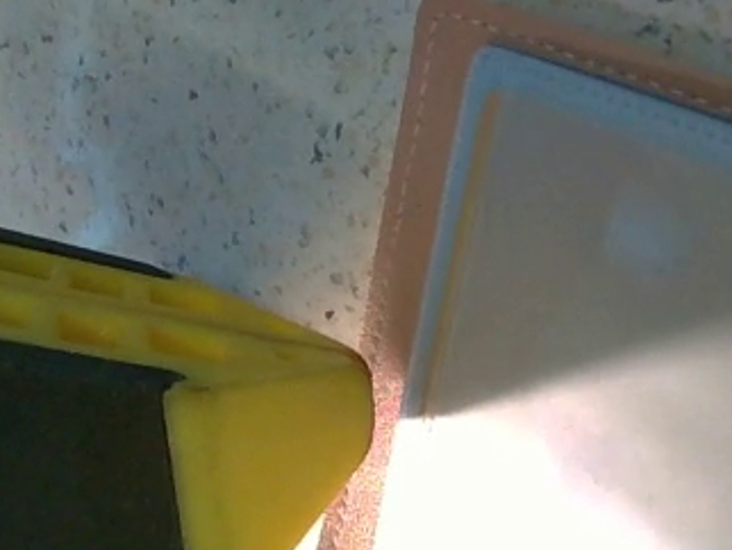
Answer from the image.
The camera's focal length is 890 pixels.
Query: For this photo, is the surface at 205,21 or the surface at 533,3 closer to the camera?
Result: The surface at 533,3
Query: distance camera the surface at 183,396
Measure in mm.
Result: 101 mm
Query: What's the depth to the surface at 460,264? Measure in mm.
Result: 132 mm
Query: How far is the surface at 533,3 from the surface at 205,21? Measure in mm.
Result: 75 mm
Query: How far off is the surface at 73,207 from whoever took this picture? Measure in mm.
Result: 222 mm
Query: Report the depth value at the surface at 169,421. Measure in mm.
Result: 101 mm
